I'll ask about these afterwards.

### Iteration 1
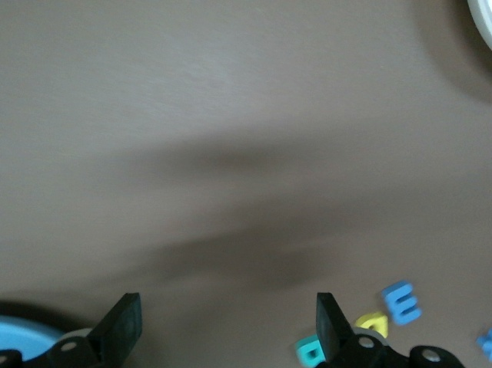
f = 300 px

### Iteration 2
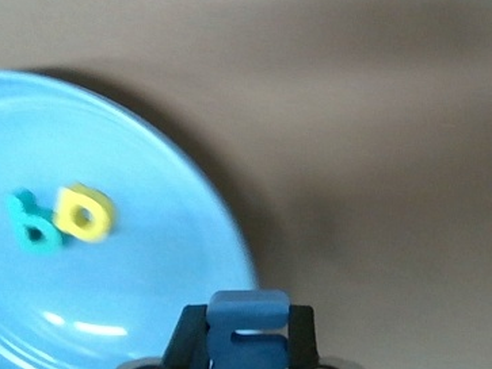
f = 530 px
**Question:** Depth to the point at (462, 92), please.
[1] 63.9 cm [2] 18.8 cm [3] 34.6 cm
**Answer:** 2

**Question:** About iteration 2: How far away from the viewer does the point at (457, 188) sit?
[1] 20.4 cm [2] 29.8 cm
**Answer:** 1

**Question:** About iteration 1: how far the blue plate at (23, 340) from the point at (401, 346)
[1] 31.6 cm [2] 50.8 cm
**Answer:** 1

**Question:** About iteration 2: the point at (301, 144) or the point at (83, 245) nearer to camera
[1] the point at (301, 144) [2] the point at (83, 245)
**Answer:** 1

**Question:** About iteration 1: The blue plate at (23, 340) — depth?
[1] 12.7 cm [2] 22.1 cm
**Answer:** 2

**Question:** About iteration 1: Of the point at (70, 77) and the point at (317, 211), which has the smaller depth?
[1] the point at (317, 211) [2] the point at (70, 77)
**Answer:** 2

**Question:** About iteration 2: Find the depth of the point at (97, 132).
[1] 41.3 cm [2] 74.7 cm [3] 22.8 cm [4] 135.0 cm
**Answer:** 3

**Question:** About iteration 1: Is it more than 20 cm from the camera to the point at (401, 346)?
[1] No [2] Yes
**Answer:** 2

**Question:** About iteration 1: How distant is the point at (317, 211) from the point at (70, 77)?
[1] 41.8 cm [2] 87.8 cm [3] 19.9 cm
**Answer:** 3

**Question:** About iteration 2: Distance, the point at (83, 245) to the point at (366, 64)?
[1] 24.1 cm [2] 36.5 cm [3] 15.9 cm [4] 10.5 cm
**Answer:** 3

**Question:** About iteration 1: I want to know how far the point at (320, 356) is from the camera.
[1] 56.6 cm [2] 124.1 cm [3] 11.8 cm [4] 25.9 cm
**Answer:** 4

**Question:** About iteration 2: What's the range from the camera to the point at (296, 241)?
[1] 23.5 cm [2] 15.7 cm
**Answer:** 1

